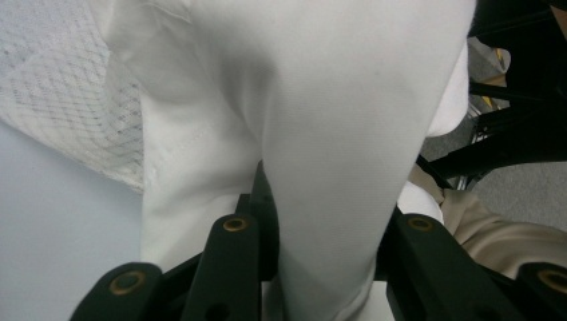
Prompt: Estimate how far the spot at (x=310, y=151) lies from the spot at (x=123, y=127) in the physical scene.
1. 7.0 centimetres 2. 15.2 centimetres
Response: 2

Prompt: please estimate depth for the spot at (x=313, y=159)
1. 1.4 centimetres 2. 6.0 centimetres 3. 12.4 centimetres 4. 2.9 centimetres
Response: 2

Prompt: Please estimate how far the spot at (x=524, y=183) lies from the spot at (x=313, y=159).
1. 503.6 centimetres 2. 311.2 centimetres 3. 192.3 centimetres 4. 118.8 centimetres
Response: 3

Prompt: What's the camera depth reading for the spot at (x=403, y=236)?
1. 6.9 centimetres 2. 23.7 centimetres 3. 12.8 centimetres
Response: 1

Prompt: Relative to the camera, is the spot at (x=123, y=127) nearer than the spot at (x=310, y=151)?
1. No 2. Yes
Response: 1

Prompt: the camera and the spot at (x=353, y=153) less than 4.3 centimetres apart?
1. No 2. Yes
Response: 1

